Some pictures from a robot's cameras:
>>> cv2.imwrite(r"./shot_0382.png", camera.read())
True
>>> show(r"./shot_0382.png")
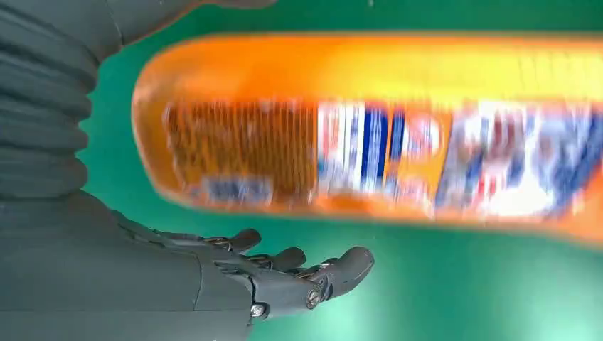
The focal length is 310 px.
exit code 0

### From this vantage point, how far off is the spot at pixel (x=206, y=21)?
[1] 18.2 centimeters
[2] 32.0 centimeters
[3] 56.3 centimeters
1

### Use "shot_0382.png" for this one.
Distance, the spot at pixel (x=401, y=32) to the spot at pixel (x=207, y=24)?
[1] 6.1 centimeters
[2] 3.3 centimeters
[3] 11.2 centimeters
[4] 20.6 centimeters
3

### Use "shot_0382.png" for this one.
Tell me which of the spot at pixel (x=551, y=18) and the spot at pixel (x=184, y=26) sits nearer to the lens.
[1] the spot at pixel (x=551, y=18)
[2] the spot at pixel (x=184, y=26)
1

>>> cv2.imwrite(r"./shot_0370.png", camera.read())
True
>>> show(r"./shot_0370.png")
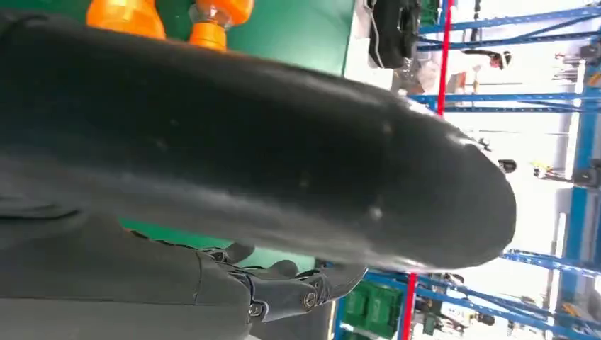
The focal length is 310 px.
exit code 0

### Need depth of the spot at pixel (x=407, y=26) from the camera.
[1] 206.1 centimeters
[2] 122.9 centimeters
2

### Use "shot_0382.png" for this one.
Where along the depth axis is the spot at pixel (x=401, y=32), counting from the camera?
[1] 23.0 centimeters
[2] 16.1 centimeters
2

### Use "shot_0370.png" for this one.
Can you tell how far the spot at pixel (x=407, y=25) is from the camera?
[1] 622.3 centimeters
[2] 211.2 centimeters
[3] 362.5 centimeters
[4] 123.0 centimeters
4

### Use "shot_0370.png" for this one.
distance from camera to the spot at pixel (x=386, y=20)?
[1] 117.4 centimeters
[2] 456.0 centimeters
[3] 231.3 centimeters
1

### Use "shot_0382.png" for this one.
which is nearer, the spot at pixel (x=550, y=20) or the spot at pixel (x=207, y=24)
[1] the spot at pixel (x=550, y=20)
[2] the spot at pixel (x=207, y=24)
1

